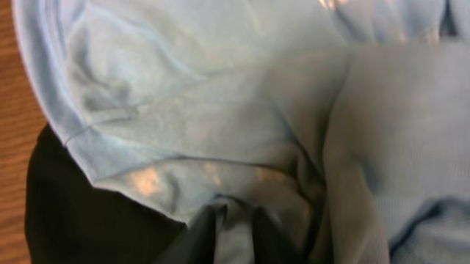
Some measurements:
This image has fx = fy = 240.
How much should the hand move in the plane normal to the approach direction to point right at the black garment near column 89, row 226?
left 7.5 cm, down 2.6 cm
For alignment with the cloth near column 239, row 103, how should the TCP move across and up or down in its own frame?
right 0.3 cm, up 4.1 cm
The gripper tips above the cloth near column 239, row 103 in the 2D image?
no
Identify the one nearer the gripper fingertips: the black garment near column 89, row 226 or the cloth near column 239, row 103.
the cloth
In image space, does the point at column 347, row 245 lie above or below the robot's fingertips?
below
